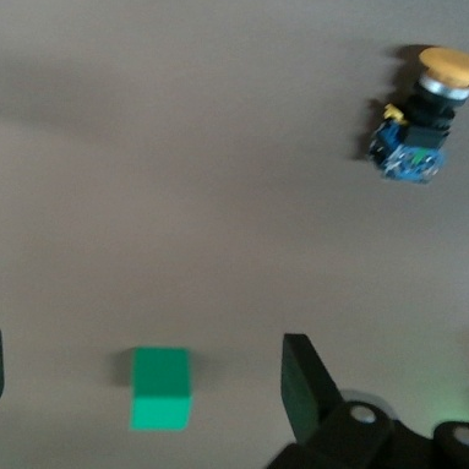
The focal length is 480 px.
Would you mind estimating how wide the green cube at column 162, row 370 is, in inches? About 1.9 in across.
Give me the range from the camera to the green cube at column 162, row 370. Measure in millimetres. The green cube at column 162, row 370 sits about 415 mm away.
